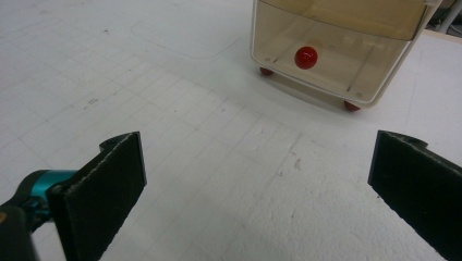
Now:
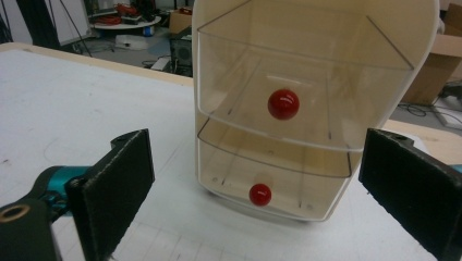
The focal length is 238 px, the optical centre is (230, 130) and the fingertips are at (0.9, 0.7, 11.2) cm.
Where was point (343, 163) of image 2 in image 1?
[413, 19]
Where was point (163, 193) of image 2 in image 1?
[220, 67]
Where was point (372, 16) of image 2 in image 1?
out of view
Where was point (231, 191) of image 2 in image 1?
[281, 69]
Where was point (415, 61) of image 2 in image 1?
out of view
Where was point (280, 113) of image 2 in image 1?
out of view
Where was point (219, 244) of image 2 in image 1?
[260, 109]
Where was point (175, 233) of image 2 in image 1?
[224, 95]
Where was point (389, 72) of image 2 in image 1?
out of view
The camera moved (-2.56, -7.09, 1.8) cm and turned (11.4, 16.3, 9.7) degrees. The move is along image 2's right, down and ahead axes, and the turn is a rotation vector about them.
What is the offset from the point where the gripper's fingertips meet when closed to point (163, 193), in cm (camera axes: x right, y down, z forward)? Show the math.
In image 1: (220, 67)
Lens distortion: small
Corrected for the turn = (220, 67) rotated by (-11.4, -16.3, -9.7) degrees = (144, 122)
Disparity in y = 122 - 193 = -71 px
Pixels from centre = 122 - 130 = -8 px
Depth = (focal length * move down - pixels from centre * move ahead) / disparity = (238 * (-7.09) - (-8) * 1.8) / (-71) = (-1687.42 - (-14.4)) / (-71) = -1673.02 / (-71) = 23.6 cm
Right of the camera = (x - centre x) * depth / focal length = (163 - 230) * 23.6 / 238 = -6.6 cm
Down from the camera = (y - centre y) * depth / focal length = (193 - 130) * 23.6 / 238 = 6.2 cm
Offset = (right, down, depth) - fingertips = (-6.6, 6.2, 23.6) - (0.9, 0.7, 11.2) = (-7.5, 5.5, 12.4) cm
Between the fingers? no
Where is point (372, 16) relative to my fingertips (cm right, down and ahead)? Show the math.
In image 1: out of view, so can't triangulate
Depth: about 21.7 cm
Right of the camera: about 13.1 cm
Down from the camera: about -10.5 cm
Offset = (right, down, depth) - fingertips = (13.1, -10.5, 21.7) - (0.9, 0.7, 11.2) = (12.2, -11.2, 10.5) cm
Between the fingers? no
